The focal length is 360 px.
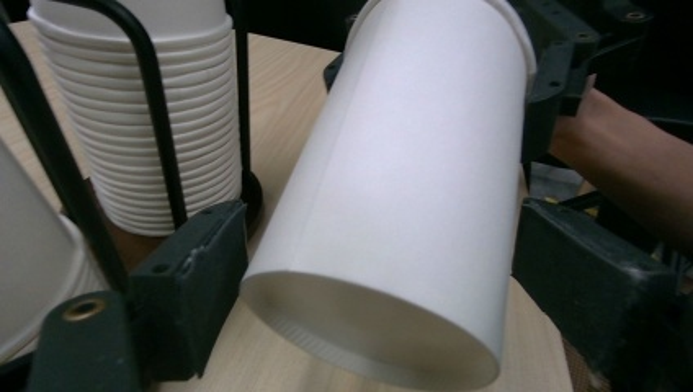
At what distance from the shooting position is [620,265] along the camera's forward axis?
0.199ft

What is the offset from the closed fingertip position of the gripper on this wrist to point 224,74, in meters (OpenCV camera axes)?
(-0.066, -0.064, 0.049)

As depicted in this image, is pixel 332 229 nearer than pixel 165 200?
Yes

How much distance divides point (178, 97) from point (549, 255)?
142mm

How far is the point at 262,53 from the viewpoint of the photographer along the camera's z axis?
1.475 feet

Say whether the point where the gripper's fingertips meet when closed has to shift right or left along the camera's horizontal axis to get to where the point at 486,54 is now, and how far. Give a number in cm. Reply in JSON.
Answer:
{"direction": "right", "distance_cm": 2.4}

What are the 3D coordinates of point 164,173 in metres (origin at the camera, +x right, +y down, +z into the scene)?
(-0.075, -0.009, 0.145)

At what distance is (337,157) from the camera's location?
7.0 cm

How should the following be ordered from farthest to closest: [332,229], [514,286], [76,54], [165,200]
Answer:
1. [514,286]
2. [165,200]
3. [76,54]
4. [332,229]

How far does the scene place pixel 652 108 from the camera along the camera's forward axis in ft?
1.018

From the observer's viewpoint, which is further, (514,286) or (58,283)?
(514,286)

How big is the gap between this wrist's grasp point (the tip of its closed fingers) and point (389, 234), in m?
0.054

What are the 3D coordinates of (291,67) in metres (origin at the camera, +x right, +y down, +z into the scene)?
(-0.066, -0.154, 0.422)

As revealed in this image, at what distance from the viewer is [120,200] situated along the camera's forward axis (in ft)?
0.554

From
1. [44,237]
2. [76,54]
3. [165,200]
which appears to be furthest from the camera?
[165,200]

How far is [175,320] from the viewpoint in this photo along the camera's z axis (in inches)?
2.49

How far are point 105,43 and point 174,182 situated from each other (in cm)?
5.5

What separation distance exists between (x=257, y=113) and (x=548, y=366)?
0.286m

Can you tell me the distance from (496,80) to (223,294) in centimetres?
8.0

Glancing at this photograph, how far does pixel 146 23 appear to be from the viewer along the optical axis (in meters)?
0.126

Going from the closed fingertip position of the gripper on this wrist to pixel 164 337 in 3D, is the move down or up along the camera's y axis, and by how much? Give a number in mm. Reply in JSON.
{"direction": "down", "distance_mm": 18}

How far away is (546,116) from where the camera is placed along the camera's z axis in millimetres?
104

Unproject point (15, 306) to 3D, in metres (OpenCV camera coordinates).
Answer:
(-0.089, 0.030, 0.095)

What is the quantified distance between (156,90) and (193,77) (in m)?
0.025

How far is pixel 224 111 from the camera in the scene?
0.561 ft

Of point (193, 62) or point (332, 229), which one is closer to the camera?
point (332, 229)
